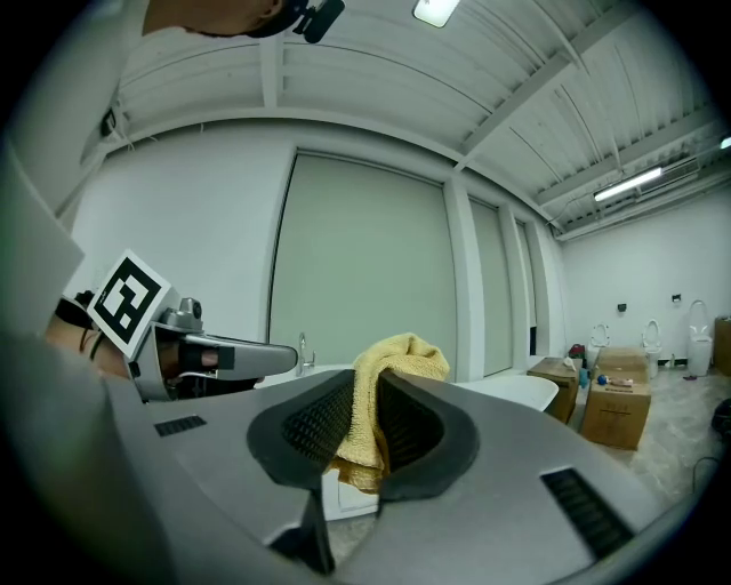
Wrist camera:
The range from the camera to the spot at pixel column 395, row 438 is 8 cm.
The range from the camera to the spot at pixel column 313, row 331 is 116 cm.
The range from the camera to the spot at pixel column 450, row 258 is 163 cm.
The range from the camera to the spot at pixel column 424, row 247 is 155 cm.
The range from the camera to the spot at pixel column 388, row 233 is 145 cm.
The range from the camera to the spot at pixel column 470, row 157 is 142 cm.
